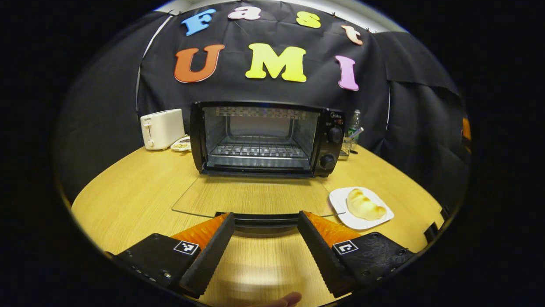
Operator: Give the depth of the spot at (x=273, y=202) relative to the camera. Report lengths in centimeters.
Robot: Depth: 23.6 centimeters.
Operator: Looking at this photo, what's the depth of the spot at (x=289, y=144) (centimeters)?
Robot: 41.0 centimeters, roughly.
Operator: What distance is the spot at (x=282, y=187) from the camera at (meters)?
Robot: I'd estimate 0.282 meters.
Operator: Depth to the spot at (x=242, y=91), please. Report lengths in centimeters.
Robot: Depth: 61.2 centimeters.
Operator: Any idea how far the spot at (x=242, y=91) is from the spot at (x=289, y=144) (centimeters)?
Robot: I get 42.4 centimeters.
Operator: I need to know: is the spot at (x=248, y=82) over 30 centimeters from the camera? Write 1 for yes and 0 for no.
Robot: 1
